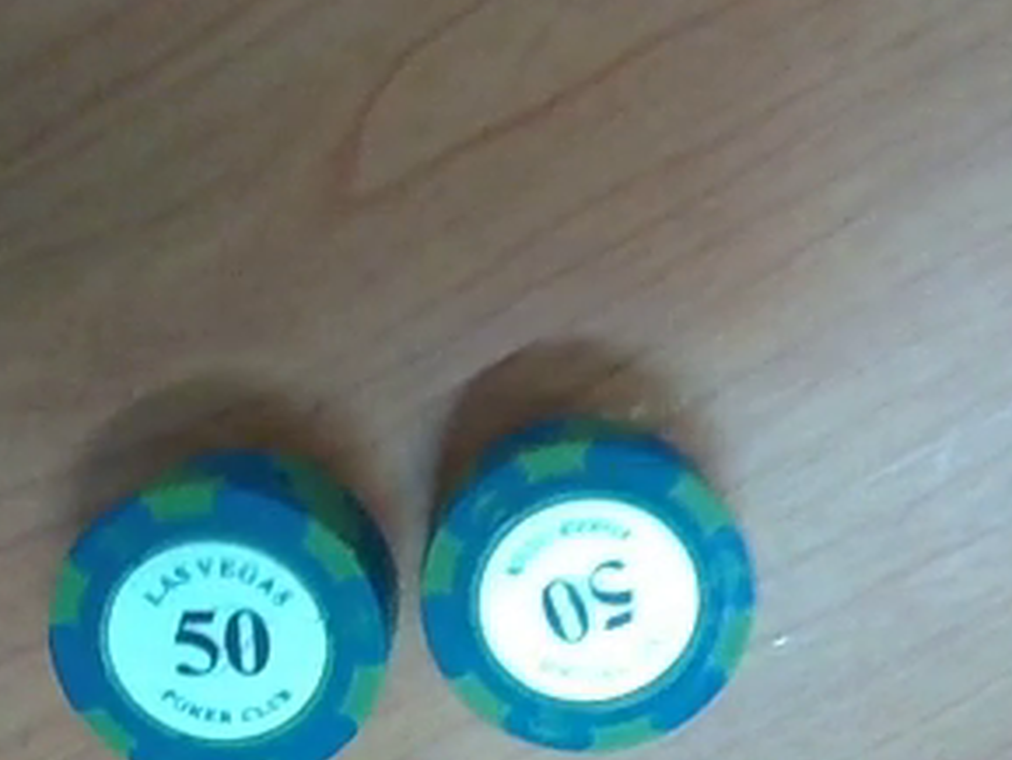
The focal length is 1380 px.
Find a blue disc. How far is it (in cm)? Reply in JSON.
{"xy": [225, 600], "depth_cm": 16.1}
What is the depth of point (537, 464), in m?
0.159
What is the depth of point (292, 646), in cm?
16.3
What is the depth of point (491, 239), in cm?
16.8
